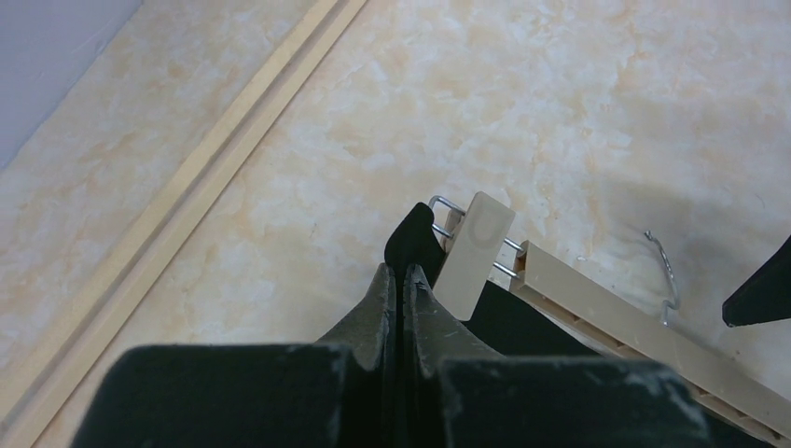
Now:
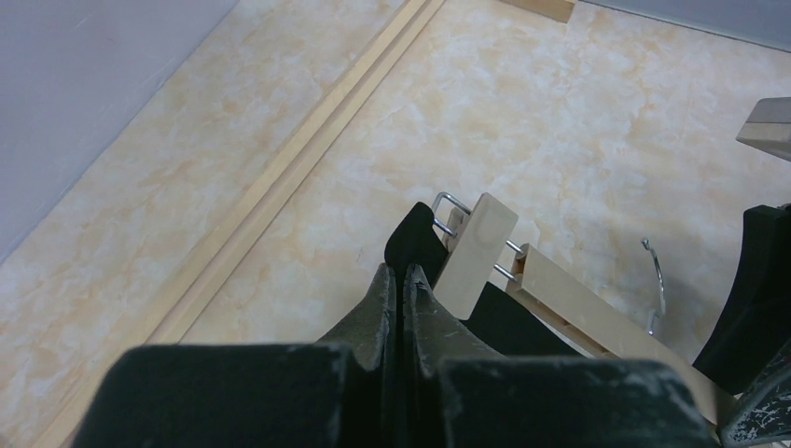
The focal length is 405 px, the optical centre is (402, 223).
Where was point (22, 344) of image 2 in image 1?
out of view
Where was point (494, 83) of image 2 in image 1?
[466, 34]
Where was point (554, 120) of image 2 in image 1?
[531, 75]
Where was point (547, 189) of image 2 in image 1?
[520, 153]
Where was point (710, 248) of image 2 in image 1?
[700, 214]
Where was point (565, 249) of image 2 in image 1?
[538, 219]
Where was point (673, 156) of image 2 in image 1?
[664, 111]
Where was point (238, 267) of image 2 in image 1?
[184, 247]
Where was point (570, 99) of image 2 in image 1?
[550, 50]
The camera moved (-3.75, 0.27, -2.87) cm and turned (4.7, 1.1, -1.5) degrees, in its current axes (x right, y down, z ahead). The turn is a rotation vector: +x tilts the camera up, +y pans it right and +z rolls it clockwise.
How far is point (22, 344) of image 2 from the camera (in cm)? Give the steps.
In image 1: out of view, so can't triangulate
Depth ~ 30.3 cm
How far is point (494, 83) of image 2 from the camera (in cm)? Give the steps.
In image 1: (466, 34)
Lens distortion: small
With the camera's turn undone = (466, 34) rotated by (-4.7, -1.1, 1.5) degrees = (460, 75)
Parallax in x = 460 - 494 = -34 px
Pixels from centre = 460 - 402 = 58 px
Depth = (focal length * move right - pixels from centre * move ahead) / parallax = (405 * (-3.75) - 58 * (-2.87)) / (-34) = (-1518.75 - (-166.46)) / (-34) = -1352.29 / (-34) = 39.8 cm
